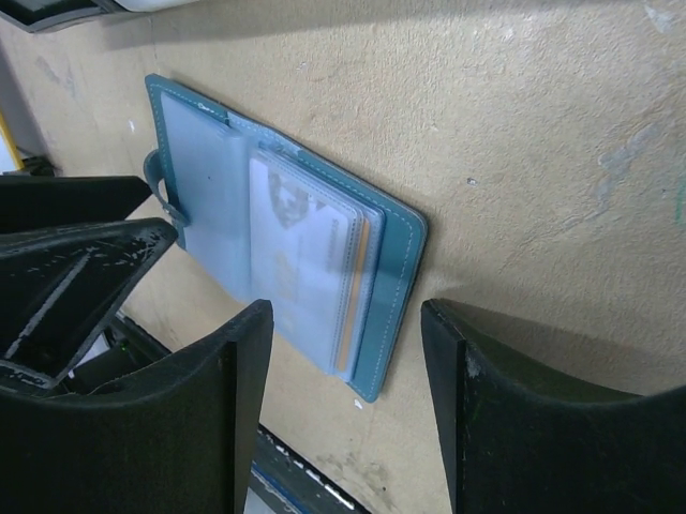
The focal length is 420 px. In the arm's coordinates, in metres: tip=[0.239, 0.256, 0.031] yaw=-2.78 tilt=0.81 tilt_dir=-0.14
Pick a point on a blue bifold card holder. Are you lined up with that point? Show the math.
Blue bifold card holder: pixel (289, 230)
Where the gripper would land if lowered straight down: (365, 295)
Offset right in the picture ≈ -0.037 m
Offset up in the picture ≈ 0.015 m
Picture right, in the arm's axes = (cos(yaw), sin(yaw)) = (cos(-2.78), sin(-2.78)) = (-0.935, -0.354)
Picture up, in the arm's axes = (-sin(yaw), cos(yaw)) = (0.354, -0.935)
Move = offset right · picture right + offset up · picture up = -0.037 · (-0.935, -0.354) + 0.015 · (0.354, -0.935) = (0.040, -0.001) m
Target = tip + move = (0.239, 0.256) + (0.040, -0.001) = (0.279, 0.255) m
Length of the move = √(0.040² + (-0.001)²) = 0.040 m
Lined up (within 0.02 m)? 0.040 ≥ 0.02, so no
